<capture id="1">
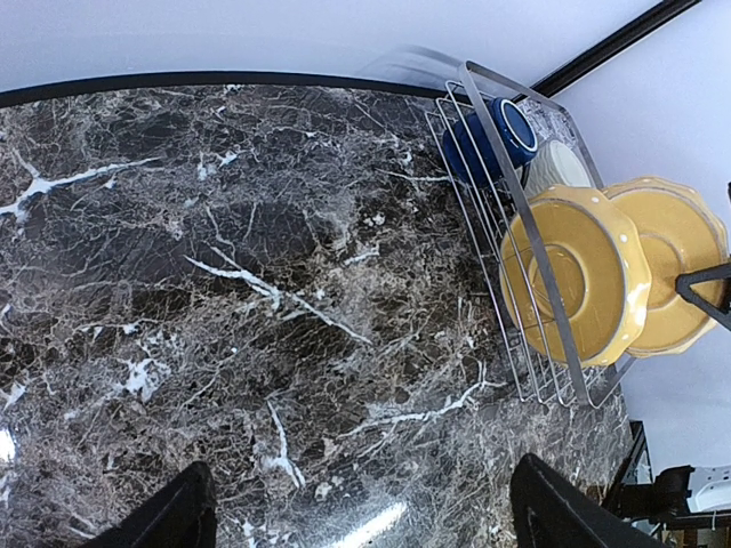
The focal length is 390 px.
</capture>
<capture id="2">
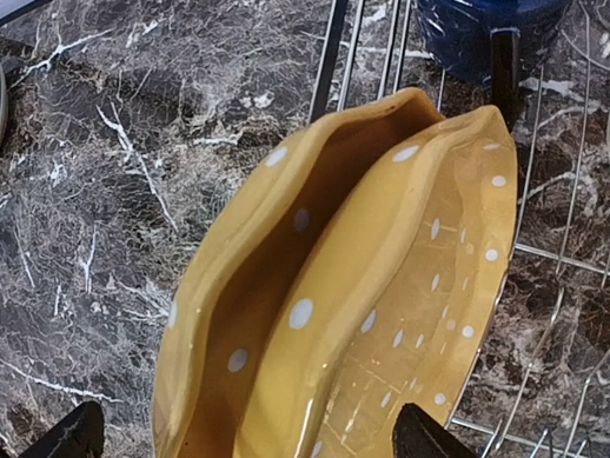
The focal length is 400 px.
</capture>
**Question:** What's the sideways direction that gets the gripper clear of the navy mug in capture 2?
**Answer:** Left

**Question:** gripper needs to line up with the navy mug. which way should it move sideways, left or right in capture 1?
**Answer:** Right

